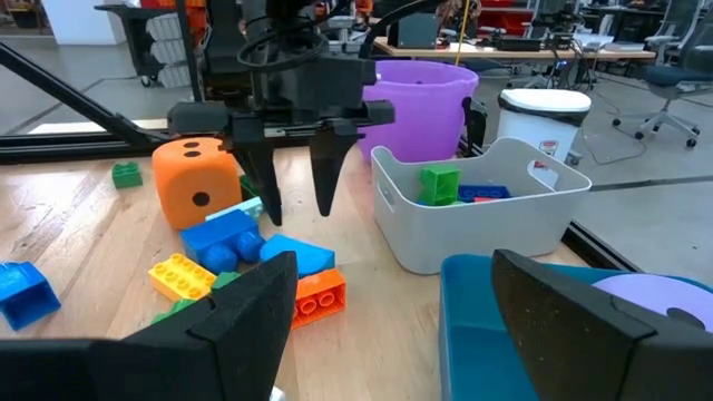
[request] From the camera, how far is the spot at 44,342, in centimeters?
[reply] ~3.5 cm
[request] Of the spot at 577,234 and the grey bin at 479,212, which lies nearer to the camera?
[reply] The grey bin at 479,212
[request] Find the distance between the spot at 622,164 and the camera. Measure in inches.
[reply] ~102.2 in
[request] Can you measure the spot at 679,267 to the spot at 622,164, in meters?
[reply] ~1.214 m
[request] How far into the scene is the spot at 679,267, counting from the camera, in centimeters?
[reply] ~162.9 cm
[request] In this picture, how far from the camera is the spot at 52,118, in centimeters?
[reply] ~279.2 cm
